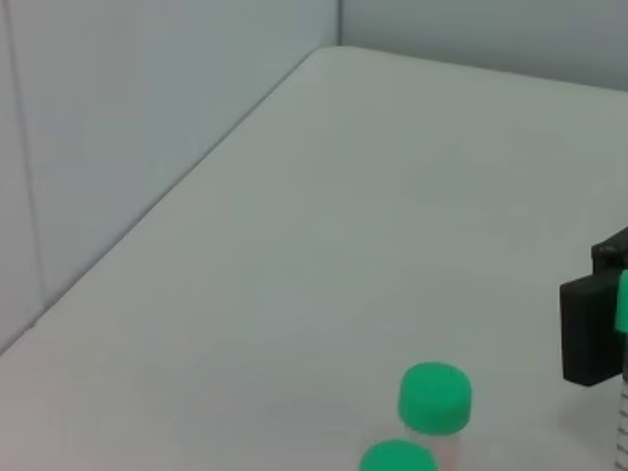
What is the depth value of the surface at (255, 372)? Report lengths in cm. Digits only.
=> 49.7
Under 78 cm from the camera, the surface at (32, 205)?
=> Yes
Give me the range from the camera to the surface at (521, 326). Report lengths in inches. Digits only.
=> 20.9
